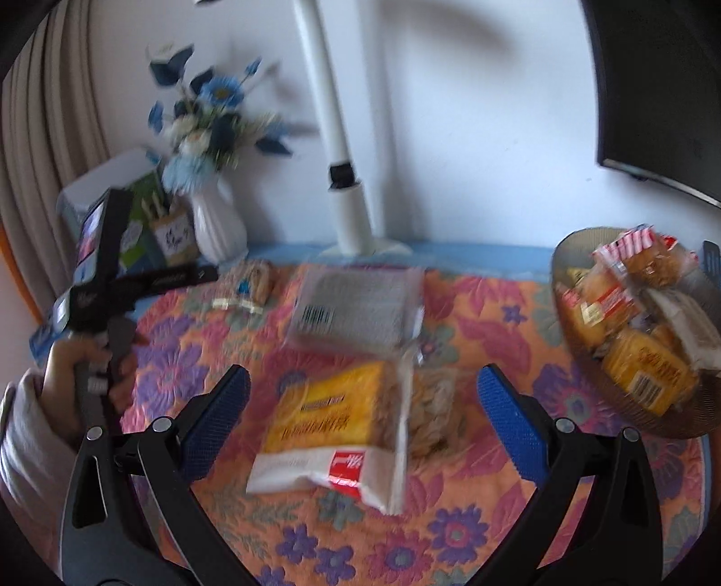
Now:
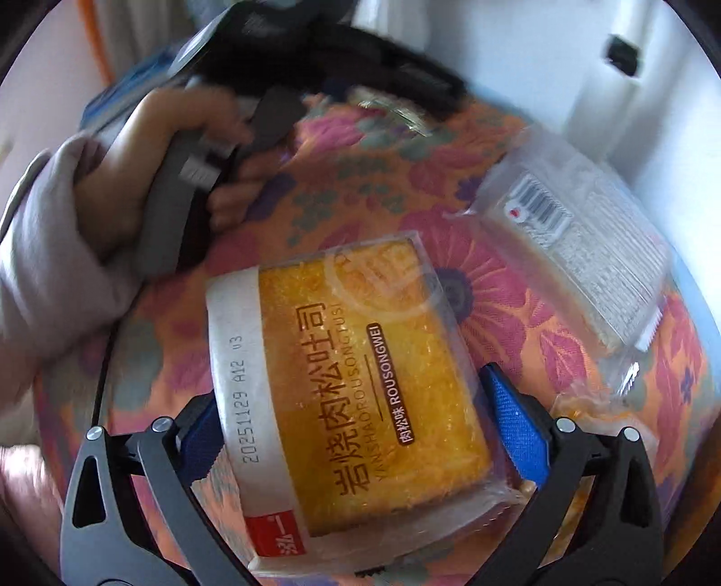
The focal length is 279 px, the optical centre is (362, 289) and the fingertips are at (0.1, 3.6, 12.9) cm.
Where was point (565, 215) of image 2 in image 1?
[330, 310]
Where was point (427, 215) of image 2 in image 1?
[273, 353]
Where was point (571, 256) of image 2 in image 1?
[341, 326]
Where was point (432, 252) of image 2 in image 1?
[282, 368]
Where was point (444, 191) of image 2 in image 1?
[278, 335]
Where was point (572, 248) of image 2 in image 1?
[340, 322]
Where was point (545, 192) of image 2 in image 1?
[314, 308]
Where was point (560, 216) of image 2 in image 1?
[328, 312]
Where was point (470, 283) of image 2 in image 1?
[303, 371]
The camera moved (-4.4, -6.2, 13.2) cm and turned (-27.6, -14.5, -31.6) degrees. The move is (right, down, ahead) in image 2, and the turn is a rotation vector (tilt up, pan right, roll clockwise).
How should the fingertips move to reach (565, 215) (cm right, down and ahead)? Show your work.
Match in image 1: (330, 310)
Lens distortion: too large to triangulate
Estimated depth ≈ 11.2 cm
Right of the camera ≈ 10.5 cm
Down from the camera ≈ -3.8 cm
From the fingertips = (right, down, depth) - fingertips = (10.5, -3.8, 11.2) - (0.1, 3.6, 12.9) = (10.4, -7.4, -1.7) cm
Would closing now pinch that exact spot? no
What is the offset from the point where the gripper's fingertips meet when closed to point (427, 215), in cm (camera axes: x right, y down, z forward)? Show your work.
Match in image 1: (273, 353)
Lens distortion: too large to triangulate
Estimated depth ≈ 14.8 cm
Right of the camera ≈ 3.7 cm
Down from the camera ≈ -4.1 cm
From the fingertips = (right, down, depth) - fingertips = (3.7, -4.1, 14.8) - (0.1, 3.6, 12.9) = (3.6, -7.7, 1.9) cm
Would closing now pinch that exact spot? no
